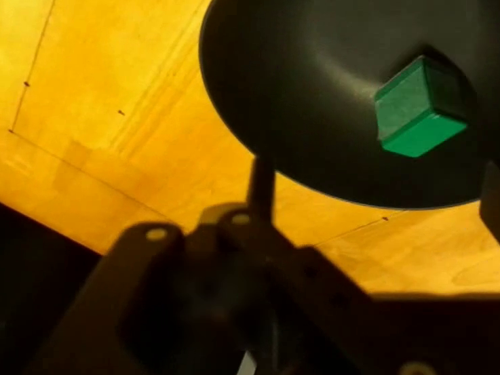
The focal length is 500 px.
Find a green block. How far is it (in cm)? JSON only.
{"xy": [417, 100], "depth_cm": 29.2}
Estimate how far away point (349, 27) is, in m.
0.30
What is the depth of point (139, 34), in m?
0.37
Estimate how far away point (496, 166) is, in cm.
15.7
